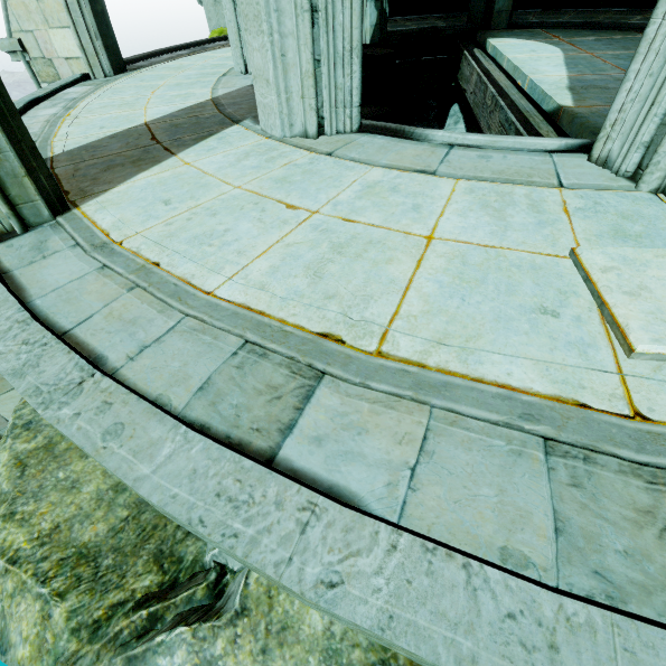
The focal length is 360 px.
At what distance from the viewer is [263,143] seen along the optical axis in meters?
3.69

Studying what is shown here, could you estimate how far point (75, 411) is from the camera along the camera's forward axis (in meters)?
1.39

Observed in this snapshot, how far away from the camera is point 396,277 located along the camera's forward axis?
6.73 ft

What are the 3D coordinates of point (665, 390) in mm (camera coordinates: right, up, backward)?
(1333, -228, -1478)

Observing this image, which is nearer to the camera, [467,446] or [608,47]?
[467,446]

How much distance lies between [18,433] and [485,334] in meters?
3.00

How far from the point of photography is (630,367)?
5.12ft

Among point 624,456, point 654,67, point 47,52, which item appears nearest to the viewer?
point 624,456

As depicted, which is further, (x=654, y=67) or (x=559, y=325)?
(x=654, y=67)

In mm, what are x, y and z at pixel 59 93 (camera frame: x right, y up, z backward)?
(-4662, 4086, -5906)

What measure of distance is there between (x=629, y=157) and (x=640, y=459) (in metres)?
2.51

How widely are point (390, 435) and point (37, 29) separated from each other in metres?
9.48

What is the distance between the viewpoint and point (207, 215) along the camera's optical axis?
266cm

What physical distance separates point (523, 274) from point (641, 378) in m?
0.75

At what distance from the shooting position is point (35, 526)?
194 cm

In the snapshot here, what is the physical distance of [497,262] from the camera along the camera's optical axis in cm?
211

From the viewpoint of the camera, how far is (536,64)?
5.93 metres

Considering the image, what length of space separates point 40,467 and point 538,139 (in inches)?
181

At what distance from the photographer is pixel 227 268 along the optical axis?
7.15 ft

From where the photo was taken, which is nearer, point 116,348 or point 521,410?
point 521,410

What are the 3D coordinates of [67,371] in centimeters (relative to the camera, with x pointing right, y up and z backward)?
(-116, -16, -154)

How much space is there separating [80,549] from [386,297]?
2.11m

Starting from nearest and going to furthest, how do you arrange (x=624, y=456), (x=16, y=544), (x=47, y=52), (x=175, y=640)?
(x=624, y=456) → (x=175, y=640) → (x=16, y=544) → (x=47, y=52)
